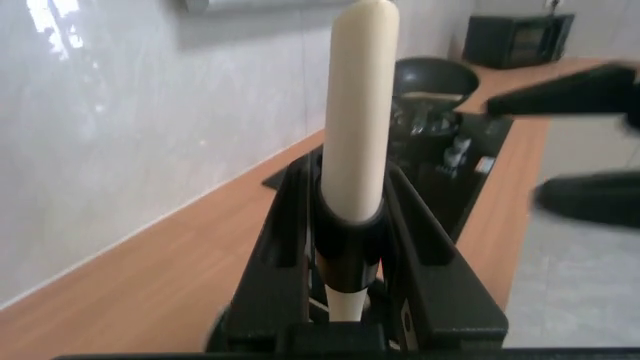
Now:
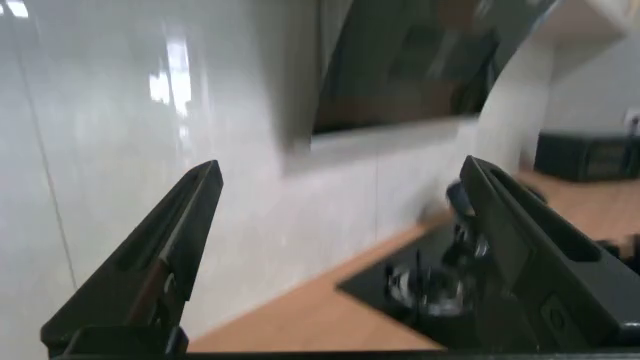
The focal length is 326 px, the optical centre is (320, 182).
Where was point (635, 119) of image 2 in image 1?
[555, 1]
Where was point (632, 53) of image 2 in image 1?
out of view
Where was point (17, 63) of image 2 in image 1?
out of view
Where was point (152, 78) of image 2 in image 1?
out of view
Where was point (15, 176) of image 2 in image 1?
out of view
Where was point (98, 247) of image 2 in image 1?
out of view
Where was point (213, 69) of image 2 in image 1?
out of view
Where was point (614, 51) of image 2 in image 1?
out of view
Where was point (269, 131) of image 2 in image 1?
out of view
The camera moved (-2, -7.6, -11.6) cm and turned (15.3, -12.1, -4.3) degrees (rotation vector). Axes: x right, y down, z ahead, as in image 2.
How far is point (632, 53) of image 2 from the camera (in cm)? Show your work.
Match in image 1: out of view, so can't triangulate
Depth by eye ≈ 144.8 cm
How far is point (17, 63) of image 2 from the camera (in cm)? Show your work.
Match in image 1: out of view, so can't triangulate
Depth by eye ≈ 43.9 cm
